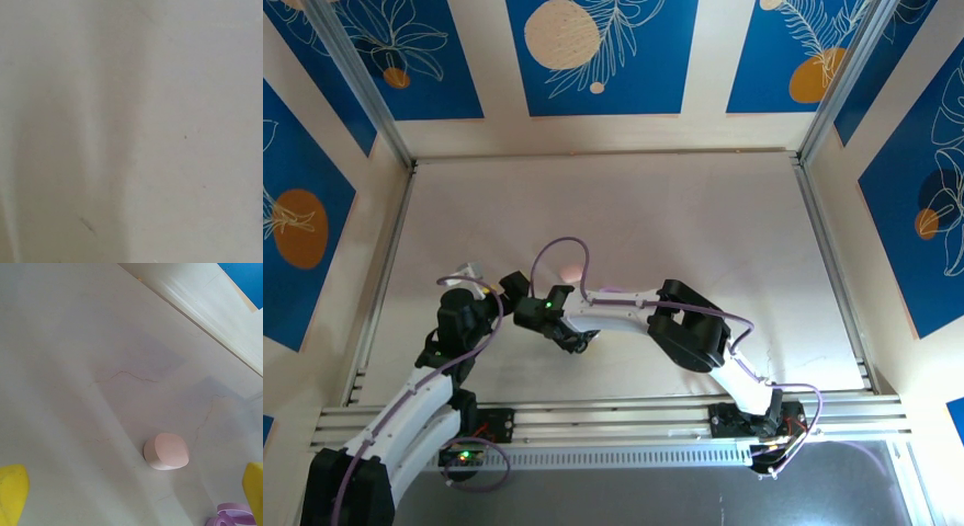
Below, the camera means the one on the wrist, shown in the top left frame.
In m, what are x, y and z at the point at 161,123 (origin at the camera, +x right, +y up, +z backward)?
(0.006, 0.001, -0.090)

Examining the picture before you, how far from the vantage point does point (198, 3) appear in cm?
8.6

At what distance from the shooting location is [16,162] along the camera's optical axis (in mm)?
79

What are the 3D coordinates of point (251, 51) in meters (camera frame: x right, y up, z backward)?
(0.023, 0.016, -0.095)

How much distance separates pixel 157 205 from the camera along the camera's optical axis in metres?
0.10

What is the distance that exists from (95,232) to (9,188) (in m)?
0.02

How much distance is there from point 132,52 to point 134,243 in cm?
4.0

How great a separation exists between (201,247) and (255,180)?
0.064 ft

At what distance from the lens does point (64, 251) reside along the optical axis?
89mm

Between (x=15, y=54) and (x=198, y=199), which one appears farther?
(x=198, y=199)

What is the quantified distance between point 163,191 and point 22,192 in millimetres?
30

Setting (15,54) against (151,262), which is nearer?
(15,54)

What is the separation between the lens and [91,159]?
3.37 inches

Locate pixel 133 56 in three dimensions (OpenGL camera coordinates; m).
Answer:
(0.000, 0.013, -0.083)

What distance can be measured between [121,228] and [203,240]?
2.2 cm

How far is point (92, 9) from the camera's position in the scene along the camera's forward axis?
0.08m

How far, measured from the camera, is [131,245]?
3.79 inches

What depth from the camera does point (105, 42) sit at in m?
0.08

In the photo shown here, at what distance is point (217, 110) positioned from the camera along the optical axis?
0.314 ft

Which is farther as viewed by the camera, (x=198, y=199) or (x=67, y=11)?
(x=198, y=199)
